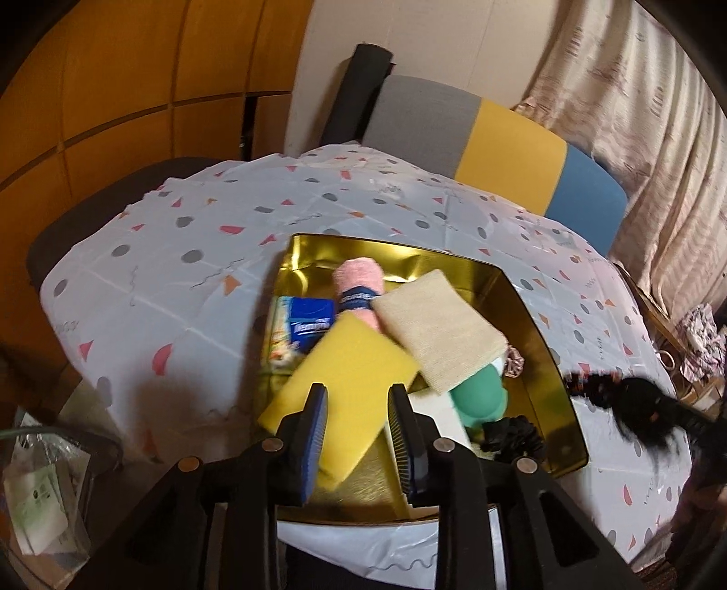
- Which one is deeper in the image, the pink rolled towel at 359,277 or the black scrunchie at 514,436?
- the pink rolled towel
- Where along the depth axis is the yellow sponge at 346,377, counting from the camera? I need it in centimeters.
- roughly 18.1 centimeters
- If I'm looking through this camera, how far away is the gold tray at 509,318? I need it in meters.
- roughly 0.312 meters
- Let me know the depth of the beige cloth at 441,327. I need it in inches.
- roughly 9.0 inches
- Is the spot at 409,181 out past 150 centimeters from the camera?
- no
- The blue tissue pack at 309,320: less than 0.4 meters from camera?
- yes
